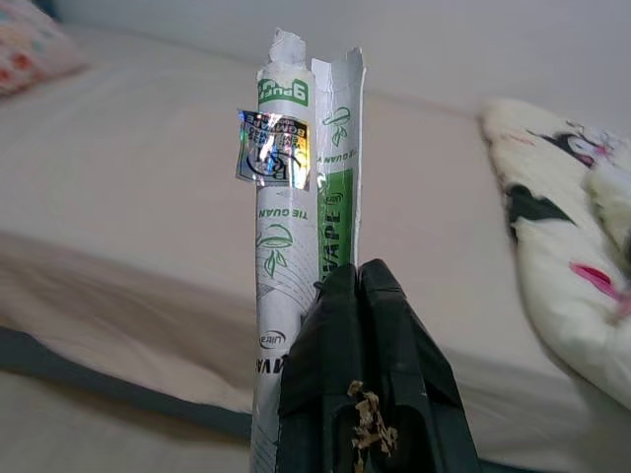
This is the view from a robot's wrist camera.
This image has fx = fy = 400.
In this image, is the spot at [496, 111] over 44 cm away from the camera?

yes

how far apart the spot at [299, 376] and the spot at [81, 91]
I need it in centimetres. Reply in plain English.

That's roughly 95.7 cm.

Camera distance of the spot at [299, 376]? I need it in centimetres. Reply in plain English.

Roughly 6.8 cm.

The spot at [469, 165] nearer to the lens than the spot at [113, 274]?

no

Distance of the spot at [139, 373] from camera < 30 cm?

no

Which would the camera see as farther away: the spot at [411, 312] or the spot at [81, 91]? Reply in plain English.

The spot at [81, 91] is further.

